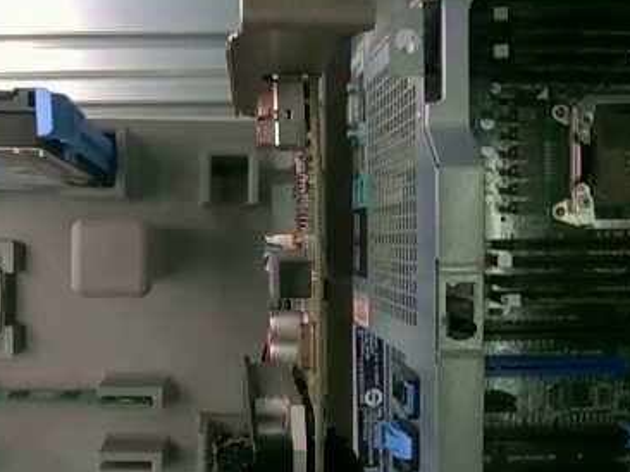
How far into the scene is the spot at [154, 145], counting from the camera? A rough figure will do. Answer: Looks like 0.39 m.
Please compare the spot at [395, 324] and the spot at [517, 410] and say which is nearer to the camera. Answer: Closer: the spot at [395, 324]
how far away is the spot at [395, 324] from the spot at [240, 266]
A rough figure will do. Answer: Just about 0.13 m.
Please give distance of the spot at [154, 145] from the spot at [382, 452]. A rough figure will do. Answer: It comes to 0.22 m.
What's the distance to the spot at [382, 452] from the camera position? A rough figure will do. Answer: Its depth is about 0.39 m.
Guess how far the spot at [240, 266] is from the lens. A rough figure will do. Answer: 0.40 m from the camera.
